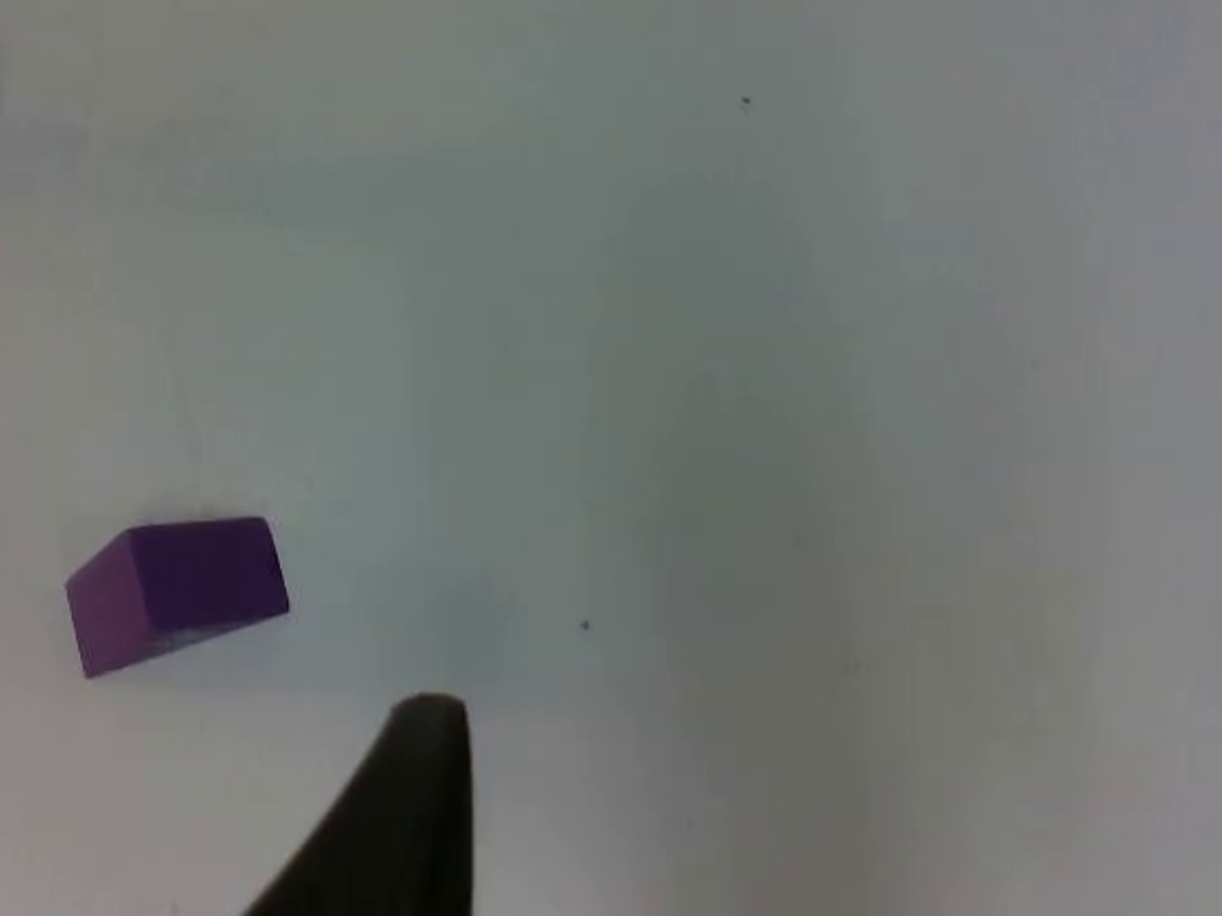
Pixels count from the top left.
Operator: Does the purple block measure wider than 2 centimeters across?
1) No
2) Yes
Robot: 2) Yes
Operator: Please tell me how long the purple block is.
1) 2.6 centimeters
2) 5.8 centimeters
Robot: 2) 5.8 centimeters
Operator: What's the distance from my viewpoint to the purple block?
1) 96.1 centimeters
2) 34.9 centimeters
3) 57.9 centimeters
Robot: 2) 34.9 centimeters
